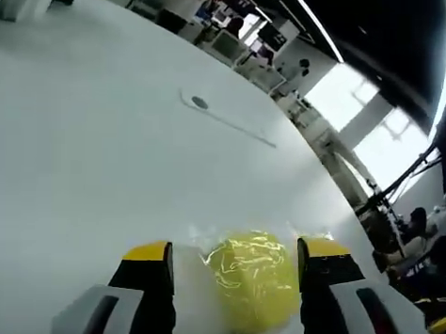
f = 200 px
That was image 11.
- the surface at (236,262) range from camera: 13.7 centimeters
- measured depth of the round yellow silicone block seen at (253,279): 13.4 centimeters
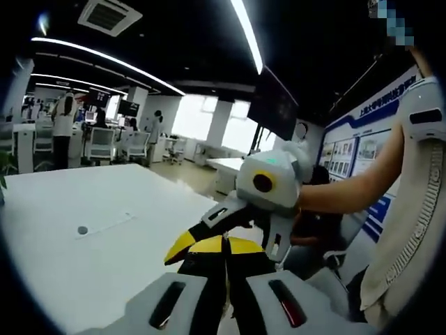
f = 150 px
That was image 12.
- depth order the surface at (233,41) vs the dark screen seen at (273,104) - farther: the surface at (233,41)
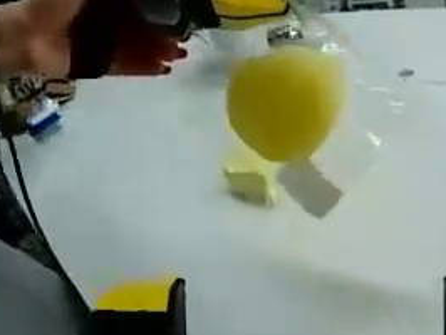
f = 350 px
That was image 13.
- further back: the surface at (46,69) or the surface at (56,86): the surface at (56,86)
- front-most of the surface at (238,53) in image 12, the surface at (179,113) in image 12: the surface at (238,53) in image 12
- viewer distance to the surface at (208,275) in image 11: 16.0 centimeters
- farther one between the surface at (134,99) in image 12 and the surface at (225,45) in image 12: the surface at (134,99) in image 12
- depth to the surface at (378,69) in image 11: 297.7 centimeters
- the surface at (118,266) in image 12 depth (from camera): 23.7 centimeters
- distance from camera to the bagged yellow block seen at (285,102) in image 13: 21.4 centimeters
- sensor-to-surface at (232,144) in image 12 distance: 499.1 centimeters
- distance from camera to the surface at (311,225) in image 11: 35.5 centimeters
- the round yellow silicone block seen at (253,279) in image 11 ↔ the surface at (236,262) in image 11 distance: 1.9 centimeters
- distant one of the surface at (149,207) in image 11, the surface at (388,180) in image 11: the surface at (388,180) in image 11
